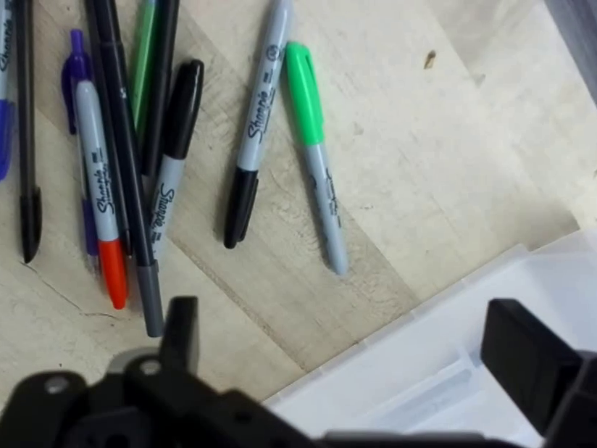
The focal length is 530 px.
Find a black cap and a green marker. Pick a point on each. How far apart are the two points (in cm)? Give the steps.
Black cap: pixel (187, 89), depth ≈ 26.7 cm
Green marker: pixel (300, 67), depth ≈ 26.1 cm
Difference in the image plane ≈ 5.7 cm
Depth difference = 26.7 - 26.1 = 0.6 cm
Distance = √(difference in the image plane² + depth difference²) = √(5.7² + 0.6²) = 5.7 cm
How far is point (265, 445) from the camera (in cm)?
8.5
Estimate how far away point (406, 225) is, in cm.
31.6
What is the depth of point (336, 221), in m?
0.302
